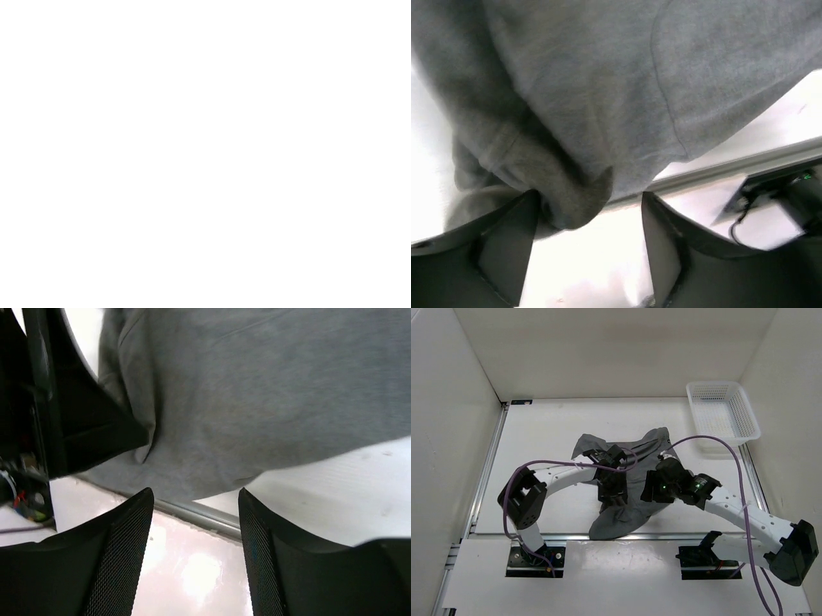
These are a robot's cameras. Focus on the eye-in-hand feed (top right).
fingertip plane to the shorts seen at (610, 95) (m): 0.049
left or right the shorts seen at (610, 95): right
